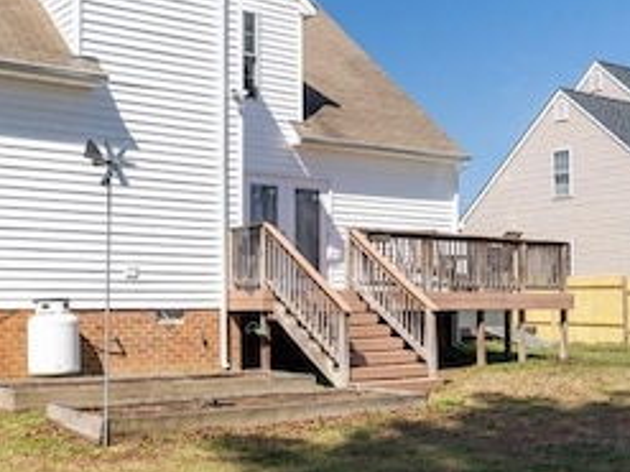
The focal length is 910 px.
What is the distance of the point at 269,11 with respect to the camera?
15.7 m

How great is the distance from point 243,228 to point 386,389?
3.74 m

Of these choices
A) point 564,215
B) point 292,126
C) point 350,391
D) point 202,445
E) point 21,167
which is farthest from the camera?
point 564,215

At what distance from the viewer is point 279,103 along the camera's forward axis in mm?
15640

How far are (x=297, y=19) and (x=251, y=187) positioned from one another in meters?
3.14

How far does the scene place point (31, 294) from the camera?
12640mm

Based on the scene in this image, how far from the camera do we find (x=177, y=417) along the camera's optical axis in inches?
351

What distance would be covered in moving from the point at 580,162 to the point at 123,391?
2138 centimetres

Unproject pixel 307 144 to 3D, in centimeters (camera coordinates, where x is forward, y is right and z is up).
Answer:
(1563, -10, 153)

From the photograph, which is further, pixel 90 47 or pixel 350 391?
pixel 90 47

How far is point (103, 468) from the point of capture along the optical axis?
7387 mm

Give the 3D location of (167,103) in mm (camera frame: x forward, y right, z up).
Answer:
(13863, -2133, 1927)

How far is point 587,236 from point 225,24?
17820mm

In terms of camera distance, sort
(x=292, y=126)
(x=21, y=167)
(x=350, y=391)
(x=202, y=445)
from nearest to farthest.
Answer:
(x=202, y=445)
(x=350, y=391)
(x=21, y=167)
(x=292, y=126)

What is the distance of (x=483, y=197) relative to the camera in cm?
3238

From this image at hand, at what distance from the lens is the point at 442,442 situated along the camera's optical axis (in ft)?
27.8

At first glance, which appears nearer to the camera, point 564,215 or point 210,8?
point 210,8

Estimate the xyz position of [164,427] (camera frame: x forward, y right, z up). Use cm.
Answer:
(881, -141, -183)

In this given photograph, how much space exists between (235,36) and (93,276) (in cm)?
441

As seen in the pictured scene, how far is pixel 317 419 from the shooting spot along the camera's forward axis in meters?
9.76

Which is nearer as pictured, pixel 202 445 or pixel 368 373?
pixel 202 445

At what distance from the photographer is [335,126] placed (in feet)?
53.4

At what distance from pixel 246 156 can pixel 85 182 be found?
9.32 feet
